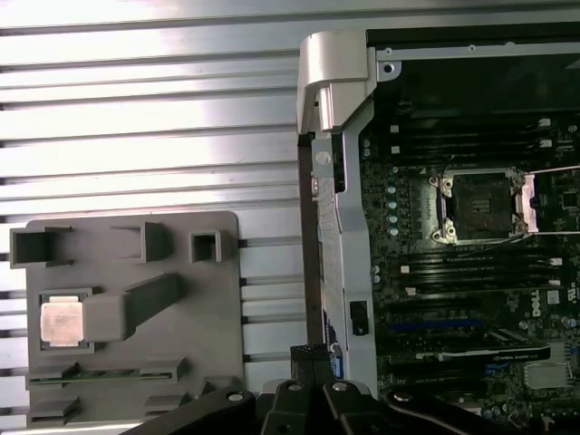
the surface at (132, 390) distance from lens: 364 millimeters
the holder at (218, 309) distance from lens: 369 millimeters
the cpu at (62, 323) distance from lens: 351 millimeters
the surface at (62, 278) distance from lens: 368 millimeters
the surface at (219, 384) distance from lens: 361 millimeters
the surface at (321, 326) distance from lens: 357 millimeters
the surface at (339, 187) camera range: 225 millimeters
